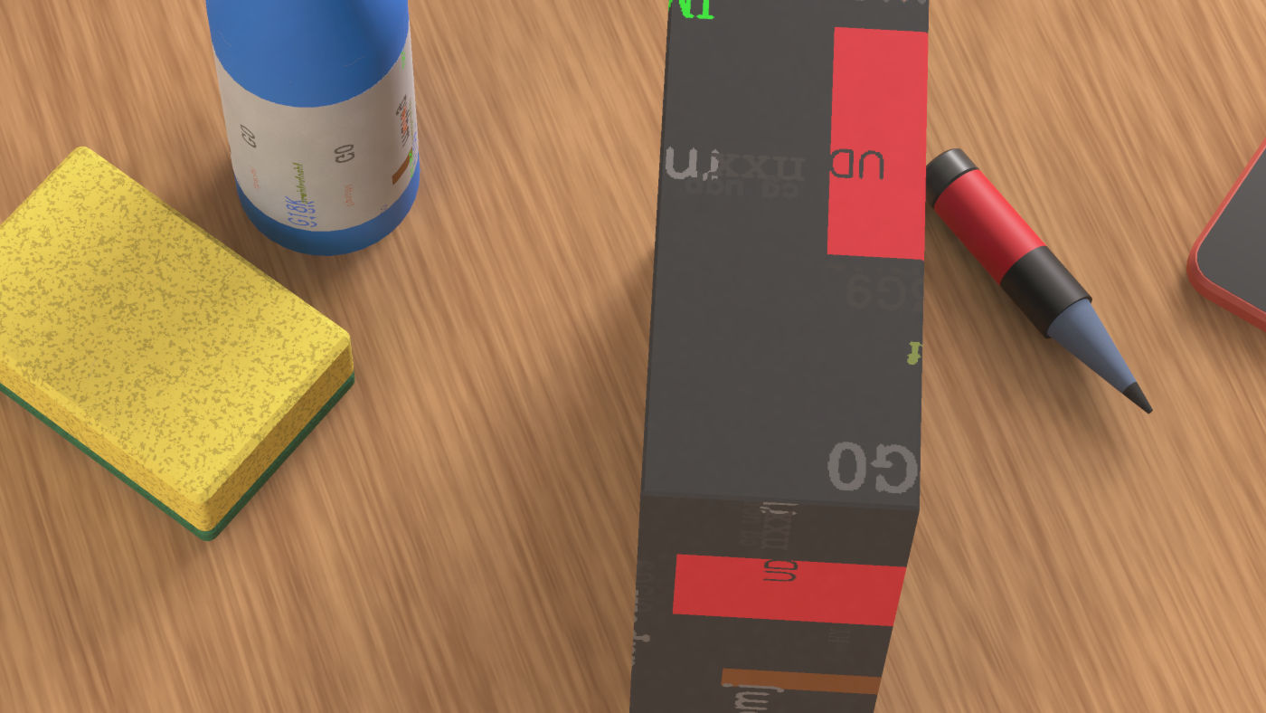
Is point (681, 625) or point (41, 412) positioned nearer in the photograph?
point (681, 625)

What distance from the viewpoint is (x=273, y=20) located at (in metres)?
0.905

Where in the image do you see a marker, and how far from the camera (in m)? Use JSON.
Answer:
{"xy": [1025, 267], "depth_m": 0.987}

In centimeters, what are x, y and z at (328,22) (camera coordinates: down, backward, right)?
(-8.7, -90.6, -7.9)

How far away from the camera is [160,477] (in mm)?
942

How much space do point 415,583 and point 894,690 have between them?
134 mm

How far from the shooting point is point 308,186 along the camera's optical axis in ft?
3.171

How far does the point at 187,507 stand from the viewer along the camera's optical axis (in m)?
0.946

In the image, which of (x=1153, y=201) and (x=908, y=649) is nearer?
(x=908, y=649)

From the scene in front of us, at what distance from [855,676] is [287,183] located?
22.8cm

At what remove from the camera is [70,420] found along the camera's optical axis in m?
0.957

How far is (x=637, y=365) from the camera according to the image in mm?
989

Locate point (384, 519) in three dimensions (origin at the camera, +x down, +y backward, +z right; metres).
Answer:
(0.045, -0.967, -0.069)

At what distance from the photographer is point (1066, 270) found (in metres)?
0.989

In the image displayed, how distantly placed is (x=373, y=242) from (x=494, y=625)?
123 millimetres

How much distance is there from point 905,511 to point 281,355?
0.253 metres

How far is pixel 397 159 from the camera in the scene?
976 millimetres

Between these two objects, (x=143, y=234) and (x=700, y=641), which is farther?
(x=143, y=234)
